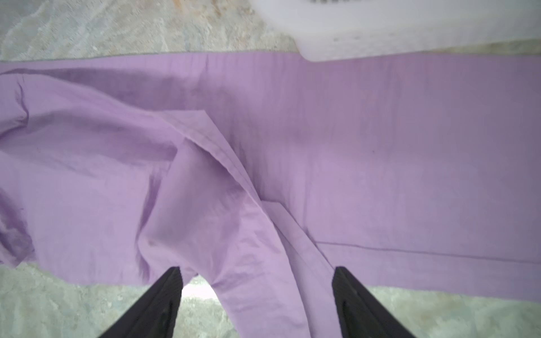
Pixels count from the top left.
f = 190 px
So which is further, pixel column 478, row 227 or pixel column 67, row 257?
The farther one is pixel column 67, row 257.

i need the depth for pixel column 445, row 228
It's 17.0 centimetres away.

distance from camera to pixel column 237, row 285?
Roughly 19.4 centimetres from the viewpoint.

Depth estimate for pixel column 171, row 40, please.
I'd estimate 19.9 centimetres.

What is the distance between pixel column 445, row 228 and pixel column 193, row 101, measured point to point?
Approximately 26.3 centimetres.

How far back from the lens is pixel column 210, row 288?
Maybe 19.7 centimetres.

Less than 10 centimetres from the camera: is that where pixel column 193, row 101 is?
Nope.

